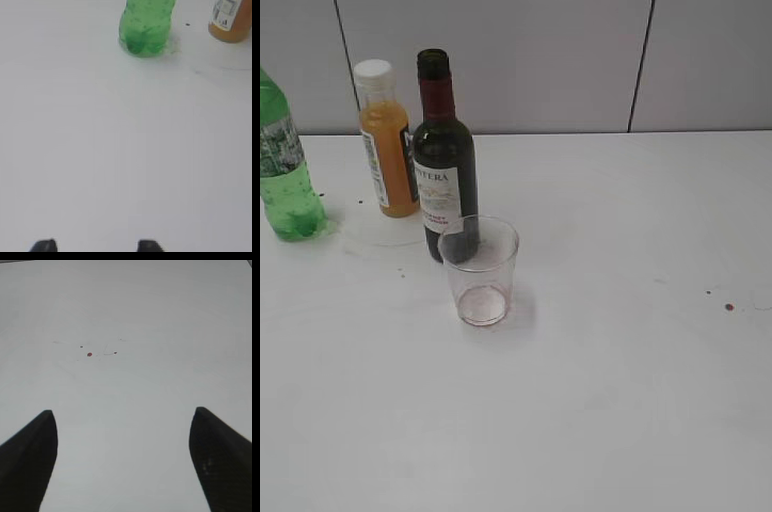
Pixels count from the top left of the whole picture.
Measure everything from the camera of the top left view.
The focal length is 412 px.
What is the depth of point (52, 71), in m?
0.455
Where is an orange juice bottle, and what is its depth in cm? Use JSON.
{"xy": [237, 5], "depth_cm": 45.7}
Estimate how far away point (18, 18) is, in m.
0.513
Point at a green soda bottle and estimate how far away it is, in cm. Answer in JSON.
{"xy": [149, 13], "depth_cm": 43.1}
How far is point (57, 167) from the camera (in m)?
0.370
